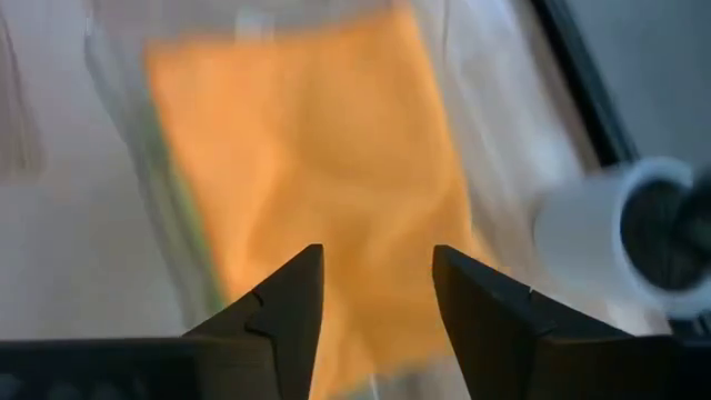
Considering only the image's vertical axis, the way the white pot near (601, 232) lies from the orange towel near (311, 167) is down.
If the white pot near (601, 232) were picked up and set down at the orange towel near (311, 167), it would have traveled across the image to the left.
